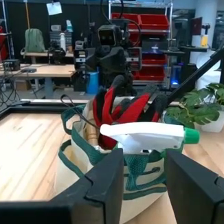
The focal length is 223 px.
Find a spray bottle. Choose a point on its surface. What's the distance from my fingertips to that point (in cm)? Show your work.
Where the fingertips would meet: at (145, 160), depth ~ 11.0 cm
Spray bottle: at (143, 135), depth ~ 20.7 cm
Ahead = object depth - fingertip depth = 20.7 - 11.0 = 9.7 cm
Right of the fingertips ~ 0.7 cm
Down from the fingertips ~ -0.6 cm
Total distance = sqrt(ahead**2 + right**2 + down**2) = sqrt(9.7**2 + 0.7**2 + (-0.6)**2) = 9.7 cm
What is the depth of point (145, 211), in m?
0.335
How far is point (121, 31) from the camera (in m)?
0.590
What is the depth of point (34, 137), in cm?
56.9
